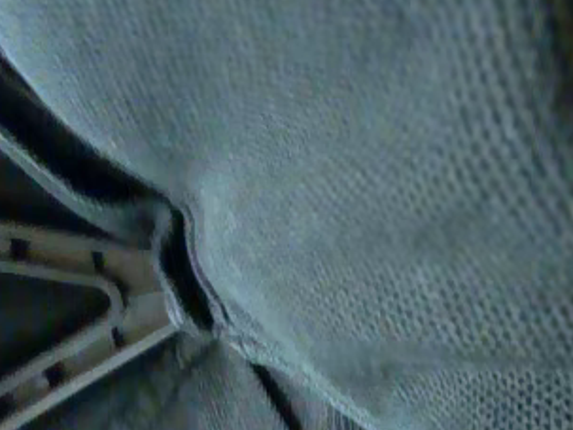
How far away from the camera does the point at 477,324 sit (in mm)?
65

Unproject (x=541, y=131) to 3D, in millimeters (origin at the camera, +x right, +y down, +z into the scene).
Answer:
(24, -8, 54)

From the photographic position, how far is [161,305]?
122 millimetres

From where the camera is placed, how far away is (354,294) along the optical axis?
7.6 centimetres

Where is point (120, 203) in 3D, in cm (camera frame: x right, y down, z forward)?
(-2.9, -0.2, 11.9)

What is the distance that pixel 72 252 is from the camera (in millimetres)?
122

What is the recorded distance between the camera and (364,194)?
0.230ft

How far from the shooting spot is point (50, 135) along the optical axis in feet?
0.397

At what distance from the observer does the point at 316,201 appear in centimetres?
7.6

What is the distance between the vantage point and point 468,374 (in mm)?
69

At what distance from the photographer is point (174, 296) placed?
0.120 meters

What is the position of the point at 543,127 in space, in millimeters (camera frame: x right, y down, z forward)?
(24, -8, 54)
